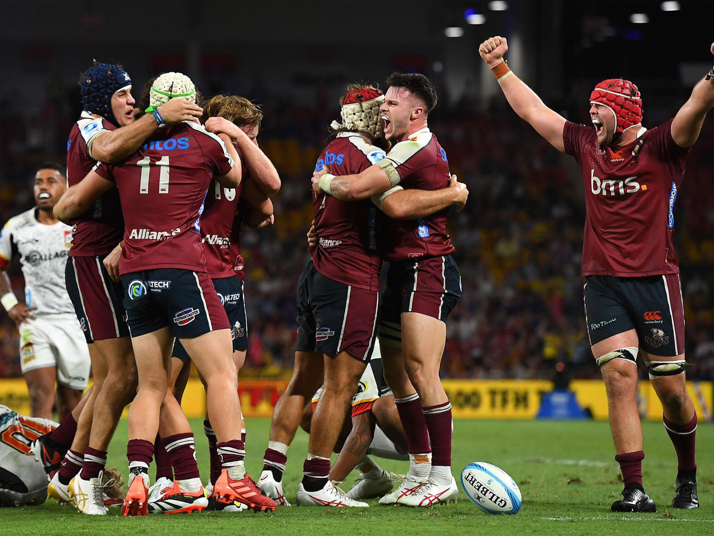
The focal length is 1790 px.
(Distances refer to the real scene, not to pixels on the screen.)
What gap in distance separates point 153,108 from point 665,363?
146 inches

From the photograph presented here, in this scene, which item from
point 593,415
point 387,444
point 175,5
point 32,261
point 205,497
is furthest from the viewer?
point 175,5

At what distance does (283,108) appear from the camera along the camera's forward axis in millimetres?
58469

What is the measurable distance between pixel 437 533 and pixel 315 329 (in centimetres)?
334

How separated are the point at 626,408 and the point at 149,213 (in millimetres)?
3265

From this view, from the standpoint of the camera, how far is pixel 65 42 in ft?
203

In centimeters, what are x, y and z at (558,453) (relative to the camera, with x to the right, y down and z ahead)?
(244, 224, 2167)

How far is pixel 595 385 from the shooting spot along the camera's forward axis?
36000 millimetres

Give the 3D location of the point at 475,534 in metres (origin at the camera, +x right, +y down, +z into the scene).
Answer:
(0.61, 1.37, 9.17)

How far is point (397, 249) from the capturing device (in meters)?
12.3

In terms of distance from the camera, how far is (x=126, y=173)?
10.7 metres

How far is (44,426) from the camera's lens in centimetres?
1299

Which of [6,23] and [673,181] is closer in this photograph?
[673,181]

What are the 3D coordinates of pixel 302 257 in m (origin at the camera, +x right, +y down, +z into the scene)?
(-1.47, -0.29, 48.44)

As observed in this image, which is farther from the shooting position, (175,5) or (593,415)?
(175,5)

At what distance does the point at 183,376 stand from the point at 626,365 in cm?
298

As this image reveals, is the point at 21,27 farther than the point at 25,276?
Yes

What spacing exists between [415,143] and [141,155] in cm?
218

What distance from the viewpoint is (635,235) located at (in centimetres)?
1171

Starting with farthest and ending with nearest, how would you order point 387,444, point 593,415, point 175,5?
point 175,5 → point 593,415 → point 387,444

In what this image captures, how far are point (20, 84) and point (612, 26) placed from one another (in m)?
21.3

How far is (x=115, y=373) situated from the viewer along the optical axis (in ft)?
37.0

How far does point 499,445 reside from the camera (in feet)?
76.5
